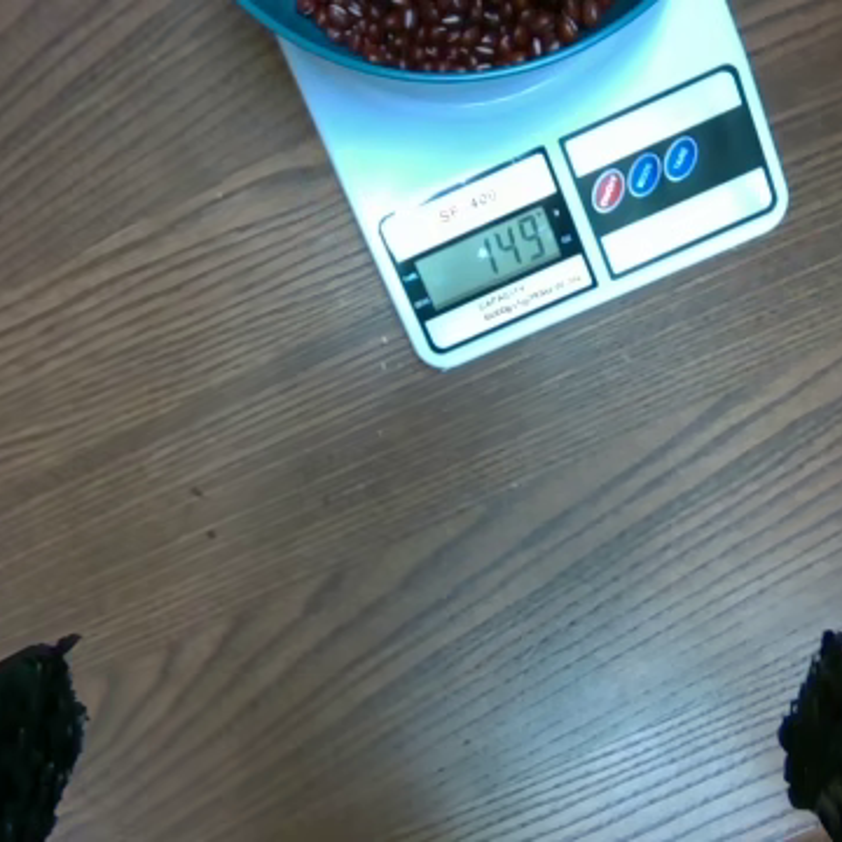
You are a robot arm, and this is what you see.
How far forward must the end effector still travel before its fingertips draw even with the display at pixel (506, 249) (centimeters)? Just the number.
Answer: 21.8
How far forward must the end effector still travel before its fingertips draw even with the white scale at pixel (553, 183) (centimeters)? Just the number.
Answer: 22.2
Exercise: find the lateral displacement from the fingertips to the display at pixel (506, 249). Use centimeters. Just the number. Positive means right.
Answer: 2.2
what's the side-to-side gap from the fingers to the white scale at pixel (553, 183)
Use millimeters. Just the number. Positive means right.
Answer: 39
